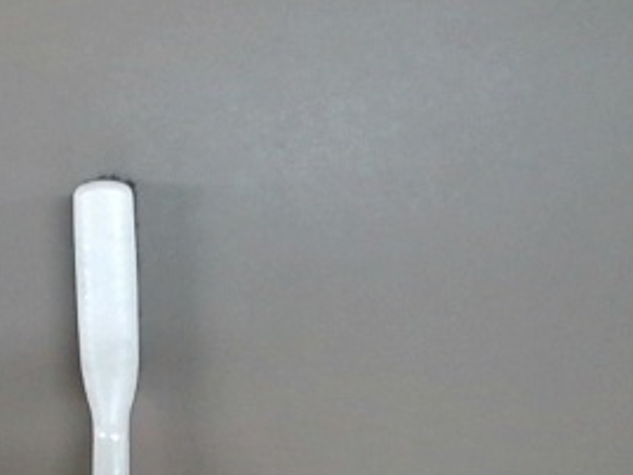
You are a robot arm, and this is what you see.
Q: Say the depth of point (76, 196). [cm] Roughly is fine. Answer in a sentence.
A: The camera depth at point (76, 196) is 58 cm.
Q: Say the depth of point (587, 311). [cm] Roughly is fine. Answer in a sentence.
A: The camera depth at point (587, 311) is 68 cm.
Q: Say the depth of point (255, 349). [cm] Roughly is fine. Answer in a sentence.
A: The camera depth at point (255, 349) is 65 cm.
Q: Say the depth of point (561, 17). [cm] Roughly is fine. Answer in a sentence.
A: The camera depth at point (561, 17) is 68 cm.
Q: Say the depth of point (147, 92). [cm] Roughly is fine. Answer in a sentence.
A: The camera depth at point (147, 92) is 63 cm.
